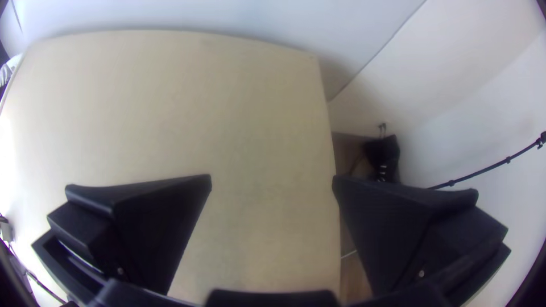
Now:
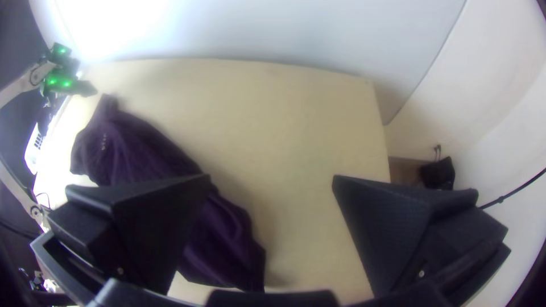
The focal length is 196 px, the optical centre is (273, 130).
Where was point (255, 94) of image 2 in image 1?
[187, 66]
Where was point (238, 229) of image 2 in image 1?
hidden
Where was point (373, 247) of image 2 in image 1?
on the gripper
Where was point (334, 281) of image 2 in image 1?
[283, 270]
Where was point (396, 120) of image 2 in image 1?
[340, 97]
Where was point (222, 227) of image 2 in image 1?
hidden
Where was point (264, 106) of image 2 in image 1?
[196, 80]
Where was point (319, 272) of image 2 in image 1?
[265, 262]
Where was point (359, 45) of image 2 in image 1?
[307, 18]
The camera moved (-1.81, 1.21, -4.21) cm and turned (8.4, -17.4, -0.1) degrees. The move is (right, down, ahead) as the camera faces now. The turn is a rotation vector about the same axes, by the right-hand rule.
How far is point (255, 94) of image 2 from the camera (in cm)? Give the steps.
In image 1: (187, 66)
Lens distortion: too large to triangulate
Depth ≈ 50.2 cm
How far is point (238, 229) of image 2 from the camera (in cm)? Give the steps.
In image 1: hidden, so can't triangulate
Depth ≈ 30.4 cm
